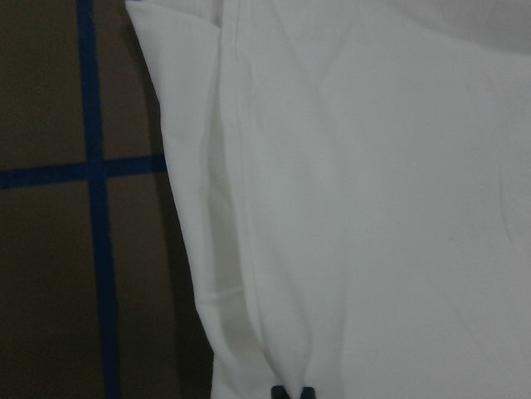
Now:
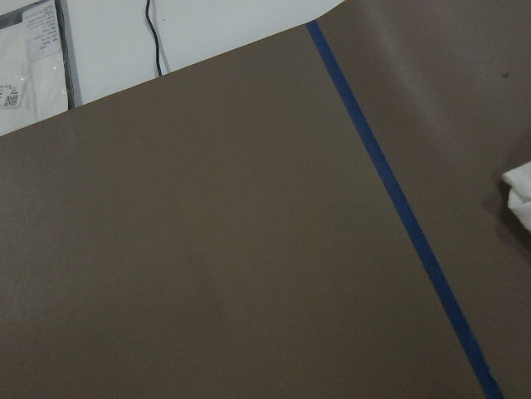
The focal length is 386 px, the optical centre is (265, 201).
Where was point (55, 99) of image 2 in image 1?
out of view
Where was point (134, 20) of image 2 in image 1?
out of view
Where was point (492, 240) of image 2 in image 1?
out of view
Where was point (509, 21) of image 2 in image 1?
out of view
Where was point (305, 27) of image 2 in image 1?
out of view
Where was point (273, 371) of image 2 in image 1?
out of view
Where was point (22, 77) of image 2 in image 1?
out of view
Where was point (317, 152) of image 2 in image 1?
out of view
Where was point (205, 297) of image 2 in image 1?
out of view
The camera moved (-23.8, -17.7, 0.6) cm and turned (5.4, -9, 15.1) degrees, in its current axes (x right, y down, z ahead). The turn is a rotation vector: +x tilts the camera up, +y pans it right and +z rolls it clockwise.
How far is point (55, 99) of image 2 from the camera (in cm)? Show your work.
Same point in image 1: out of view, so can't triangulate
Depth ≈ 47.3 cm
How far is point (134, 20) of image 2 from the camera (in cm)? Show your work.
Same point in image 1: out of view, so can't triangulate
Depth ≈ 50.0 cm
